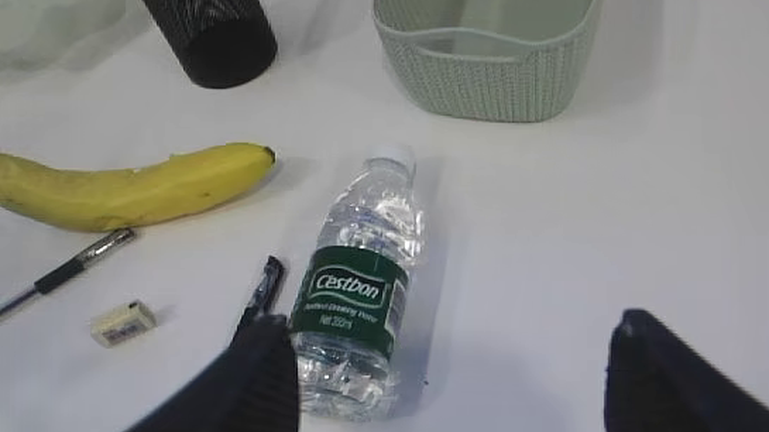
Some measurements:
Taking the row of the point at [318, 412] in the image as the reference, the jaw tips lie above it.
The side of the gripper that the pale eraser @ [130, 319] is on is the left.
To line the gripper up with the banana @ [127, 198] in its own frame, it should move 21 cm to the left and 13 cm down.
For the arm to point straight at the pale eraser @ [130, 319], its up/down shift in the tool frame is 18 cm down.
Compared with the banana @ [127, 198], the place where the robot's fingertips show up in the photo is lower.
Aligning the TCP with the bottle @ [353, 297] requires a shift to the left.
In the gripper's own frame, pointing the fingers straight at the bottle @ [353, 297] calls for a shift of 5 cm to the left and 14 cm down.
